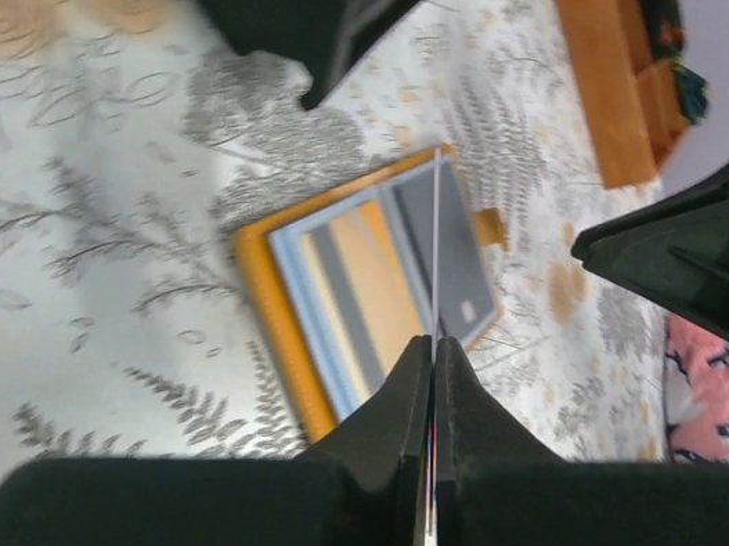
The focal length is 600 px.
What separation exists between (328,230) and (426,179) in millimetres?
80

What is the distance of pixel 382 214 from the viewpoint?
26.1 cm

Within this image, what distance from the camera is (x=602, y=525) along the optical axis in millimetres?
30

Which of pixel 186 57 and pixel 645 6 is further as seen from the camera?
pixel 645 6

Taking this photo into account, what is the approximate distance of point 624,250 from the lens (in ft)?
0.80

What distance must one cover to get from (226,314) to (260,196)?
46 millimetres

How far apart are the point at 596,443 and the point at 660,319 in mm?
252

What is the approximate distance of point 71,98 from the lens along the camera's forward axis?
7.04 inches

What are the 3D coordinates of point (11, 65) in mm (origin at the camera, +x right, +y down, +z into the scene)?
(-92, -55, 168)

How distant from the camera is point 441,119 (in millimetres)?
328

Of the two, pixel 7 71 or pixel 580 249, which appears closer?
pixel 7 71

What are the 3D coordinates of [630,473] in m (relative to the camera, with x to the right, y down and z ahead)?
(0.015, 0.011, 0.031)

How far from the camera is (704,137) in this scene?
718 mm

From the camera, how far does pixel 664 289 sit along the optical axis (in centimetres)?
24.6

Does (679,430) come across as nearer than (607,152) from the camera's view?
No

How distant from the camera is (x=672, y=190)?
29.40 inches

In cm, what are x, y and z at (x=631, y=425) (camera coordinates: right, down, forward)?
(24.2, 13.8, 51.2)

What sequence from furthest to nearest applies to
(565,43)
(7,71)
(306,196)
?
(565,43) > (306,196) > (7,71)

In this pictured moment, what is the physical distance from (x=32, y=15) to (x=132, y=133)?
0.124ft

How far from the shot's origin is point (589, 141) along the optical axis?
51.6cm

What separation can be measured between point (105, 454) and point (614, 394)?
16.79 inches

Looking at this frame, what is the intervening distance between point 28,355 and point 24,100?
0.07 meters

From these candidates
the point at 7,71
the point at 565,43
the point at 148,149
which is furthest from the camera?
the point at 565,43
